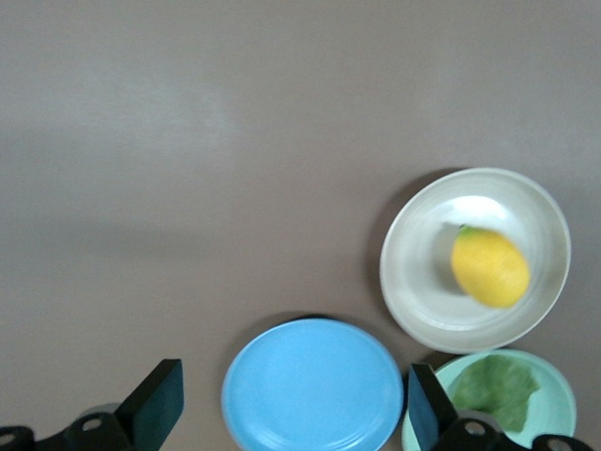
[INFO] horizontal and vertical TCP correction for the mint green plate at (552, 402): Right by 28.0 centimeters and down by 15.6 centimeters.
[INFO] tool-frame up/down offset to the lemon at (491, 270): Up by 1.2 centimeters.
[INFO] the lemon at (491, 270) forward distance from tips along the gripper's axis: 19.7 centimeters.
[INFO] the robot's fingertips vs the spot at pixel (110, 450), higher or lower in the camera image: Higher.
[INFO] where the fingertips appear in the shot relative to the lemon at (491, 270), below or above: Below.
